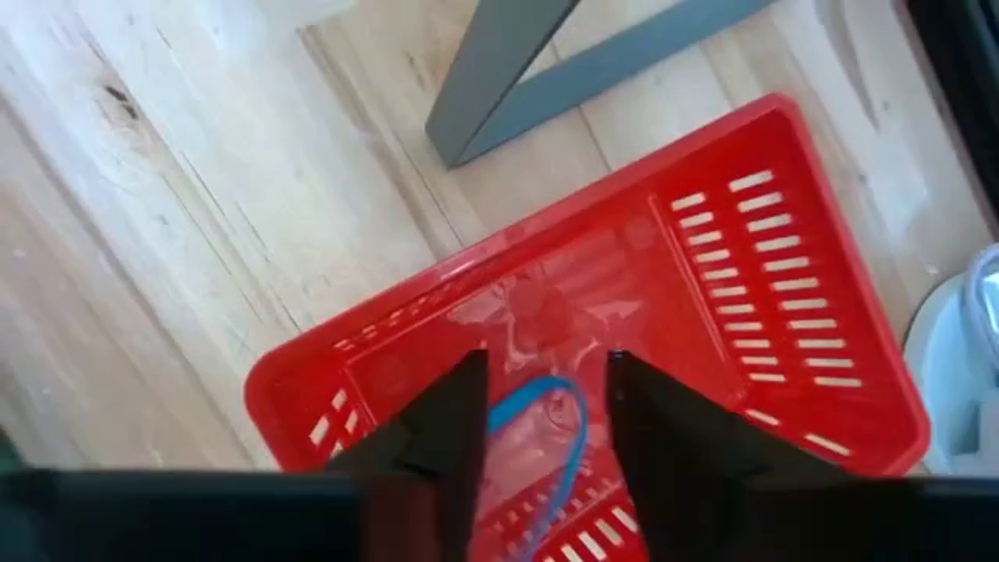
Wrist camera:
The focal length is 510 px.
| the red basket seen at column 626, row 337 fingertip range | 8 centimetres |
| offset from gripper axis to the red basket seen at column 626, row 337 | right by 3 centimetres; down by 3 centimetres |
